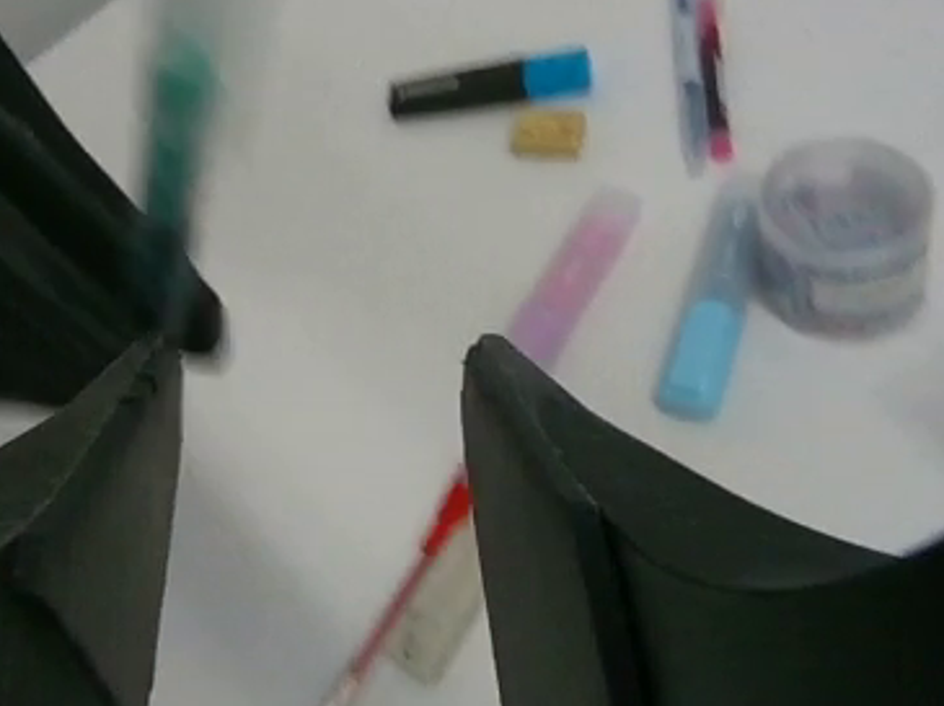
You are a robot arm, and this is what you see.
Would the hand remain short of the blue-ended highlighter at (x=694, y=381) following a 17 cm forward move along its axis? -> No
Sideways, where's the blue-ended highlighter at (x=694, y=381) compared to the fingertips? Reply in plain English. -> Taken left-right from the claw, the blue-ended highlighter at (x=694, y=381) is located 13.7 cm right.
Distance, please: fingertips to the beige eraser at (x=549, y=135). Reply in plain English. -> The gap from the gripper tips to the beige eraser at (x=549, y=135) is around 36.0 cm.
